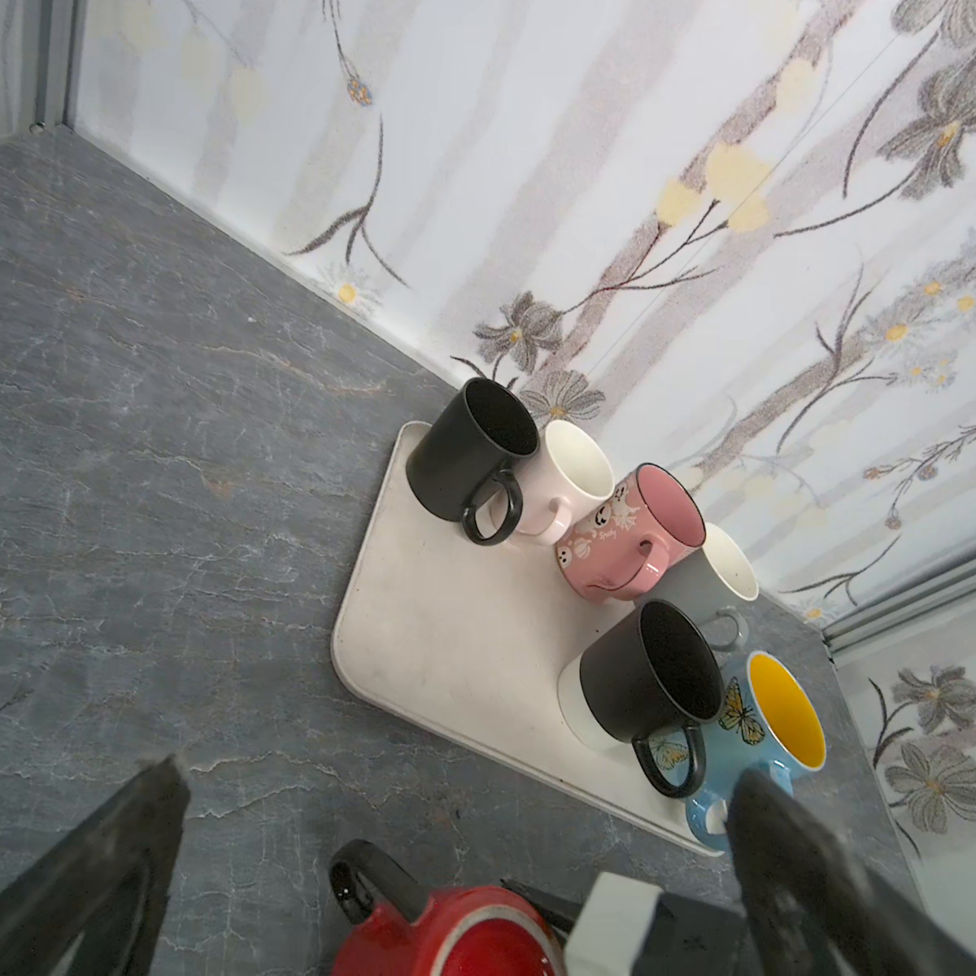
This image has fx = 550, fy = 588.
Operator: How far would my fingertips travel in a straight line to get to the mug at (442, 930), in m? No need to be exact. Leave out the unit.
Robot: 0.17
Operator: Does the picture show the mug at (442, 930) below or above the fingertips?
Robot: below
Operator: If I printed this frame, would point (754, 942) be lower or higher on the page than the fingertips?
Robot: lower
